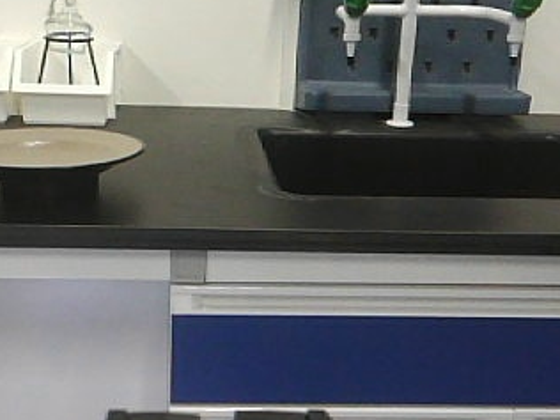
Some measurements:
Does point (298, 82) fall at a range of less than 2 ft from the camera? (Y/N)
N

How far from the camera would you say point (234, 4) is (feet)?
Approximately 5.2 ft

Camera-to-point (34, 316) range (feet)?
Approximately 4.3 ft

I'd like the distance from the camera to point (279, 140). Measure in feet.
Approximately 4.7 ft

